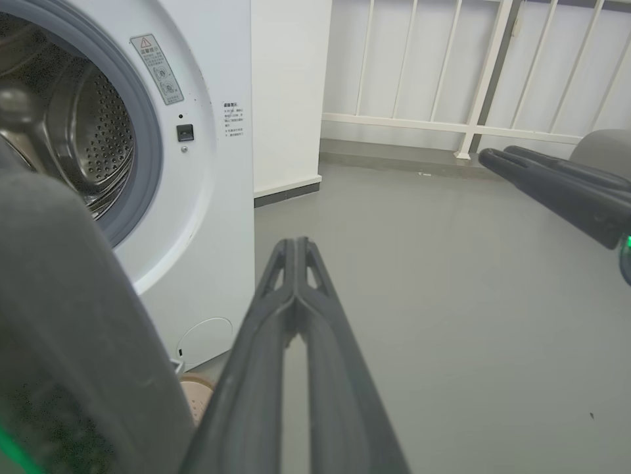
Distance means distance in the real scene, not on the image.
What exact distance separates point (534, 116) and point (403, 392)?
1.483 m

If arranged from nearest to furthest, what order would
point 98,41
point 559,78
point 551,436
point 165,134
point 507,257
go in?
1. point 98,41
2. point 165,134
3. point 551,436
4. point 507,257
5. point 559,78

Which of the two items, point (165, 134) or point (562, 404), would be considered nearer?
point (165, 134)

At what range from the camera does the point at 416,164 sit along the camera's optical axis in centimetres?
173.5

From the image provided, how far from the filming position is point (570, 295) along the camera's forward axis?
0.942m

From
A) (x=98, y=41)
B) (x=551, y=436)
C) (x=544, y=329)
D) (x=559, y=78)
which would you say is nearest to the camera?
(x=98, y=41)

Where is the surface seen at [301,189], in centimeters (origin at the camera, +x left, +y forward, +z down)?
(6.4, 140.1, -20.8)

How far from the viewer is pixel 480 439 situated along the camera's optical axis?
58.8cm

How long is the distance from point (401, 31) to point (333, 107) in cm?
49.8

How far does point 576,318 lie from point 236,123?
0.977 meters

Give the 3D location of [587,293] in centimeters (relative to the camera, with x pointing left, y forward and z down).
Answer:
(-79.4, 95.3, 16.4)

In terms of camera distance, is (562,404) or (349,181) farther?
(349,181)

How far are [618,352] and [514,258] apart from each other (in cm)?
38.0

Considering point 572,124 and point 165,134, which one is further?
point 572,124

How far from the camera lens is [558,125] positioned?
1510mm

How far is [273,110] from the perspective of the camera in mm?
1143

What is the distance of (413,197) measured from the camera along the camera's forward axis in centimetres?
143.8

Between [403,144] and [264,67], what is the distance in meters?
1.053

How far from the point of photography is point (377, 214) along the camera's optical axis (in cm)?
128.4

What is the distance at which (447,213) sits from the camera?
4.386ft

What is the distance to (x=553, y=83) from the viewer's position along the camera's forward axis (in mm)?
1418

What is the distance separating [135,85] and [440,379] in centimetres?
74.7

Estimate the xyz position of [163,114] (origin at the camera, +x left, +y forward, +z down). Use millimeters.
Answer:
(198, 404, -159)
